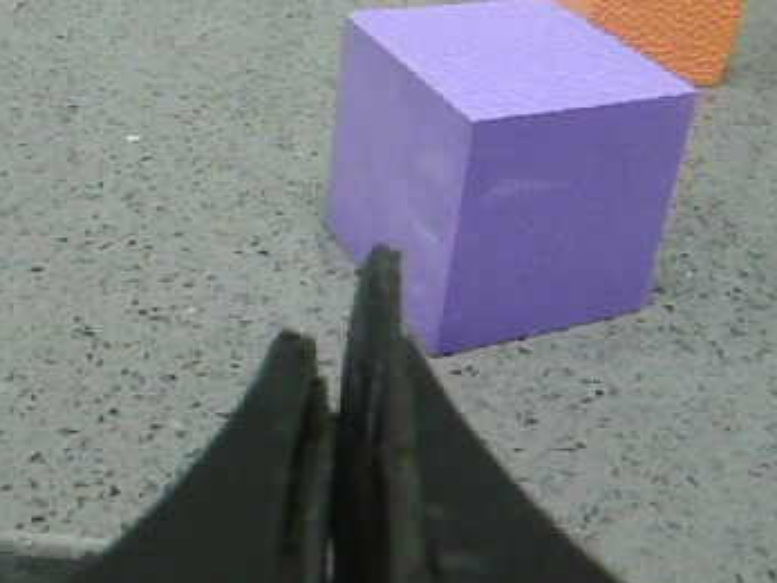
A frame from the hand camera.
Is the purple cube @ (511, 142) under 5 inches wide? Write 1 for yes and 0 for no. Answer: 1
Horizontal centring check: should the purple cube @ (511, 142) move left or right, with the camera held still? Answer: left
